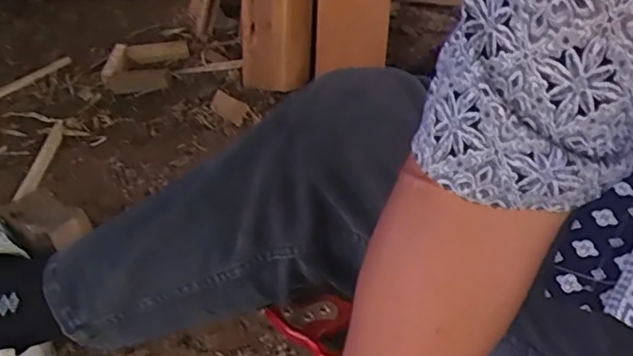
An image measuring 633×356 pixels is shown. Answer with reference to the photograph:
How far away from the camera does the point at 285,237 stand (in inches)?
18.60

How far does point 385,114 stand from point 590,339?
21.5 centimetres

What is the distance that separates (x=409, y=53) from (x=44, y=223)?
0.71 m

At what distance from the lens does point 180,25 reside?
4.414 feet

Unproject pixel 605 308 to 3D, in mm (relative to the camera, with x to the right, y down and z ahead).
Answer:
(162, 73, 324)

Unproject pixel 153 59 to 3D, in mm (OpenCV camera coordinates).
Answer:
(-338, -247, 1205)

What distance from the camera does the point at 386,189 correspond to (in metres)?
0.45

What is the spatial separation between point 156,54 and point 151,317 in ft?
2.56

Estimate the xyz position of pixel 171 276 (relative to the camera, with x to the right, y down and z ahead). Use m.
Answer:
(-0.128, 0.087, 0.511)

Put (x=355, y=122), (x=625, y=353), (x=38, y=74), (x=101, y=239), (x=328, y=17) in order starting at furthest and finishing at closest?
(x=38, y=74)
(x=328, y=17)
(x=101, y=239)
(x=355, y=122)
(x=625, y=353)

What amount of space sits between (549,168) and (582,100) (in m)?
0.03

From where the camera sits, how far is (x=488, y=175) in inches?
10.08

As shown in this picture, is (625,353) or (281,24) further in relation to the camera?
(281,24)

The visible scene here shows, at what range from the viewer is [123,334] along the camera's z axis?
23.25 inches

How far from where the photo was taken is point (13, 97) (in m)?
1.16

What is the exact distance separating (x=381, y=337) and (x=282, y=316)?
356mm

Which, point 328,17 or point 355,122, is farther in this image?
point 328,17

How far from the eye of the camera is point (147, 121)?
1.04 metres

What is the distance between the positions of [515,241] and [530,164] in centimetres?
4.3

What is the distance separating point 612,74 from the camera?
225mm

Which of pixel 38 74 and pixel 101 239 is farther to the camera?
pixel 38 74

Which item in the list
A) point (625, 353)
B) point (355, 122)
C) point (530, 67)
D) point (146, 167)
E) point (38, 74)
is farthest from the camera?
point (38, 74)

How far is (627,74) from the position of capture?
0.22 m
